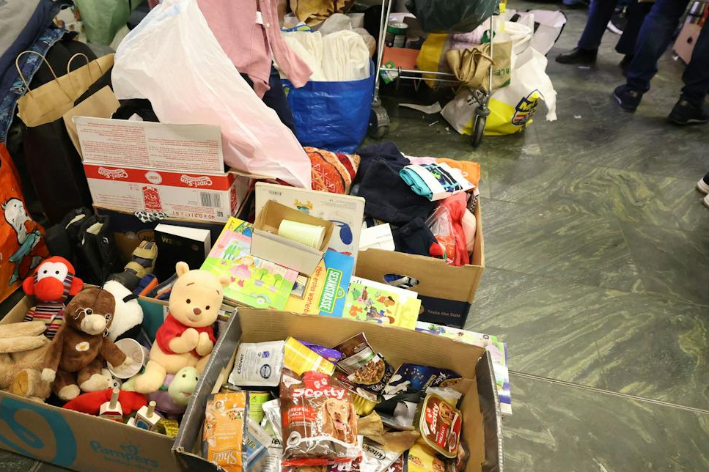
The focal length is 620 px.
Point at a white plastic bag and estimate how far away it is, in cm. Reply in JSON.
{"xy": [203, 89], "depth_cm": 142.3}
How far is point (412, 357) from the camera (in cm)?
126.9
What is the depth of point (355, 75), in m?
2.113
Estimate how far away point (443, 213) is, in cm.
160.4
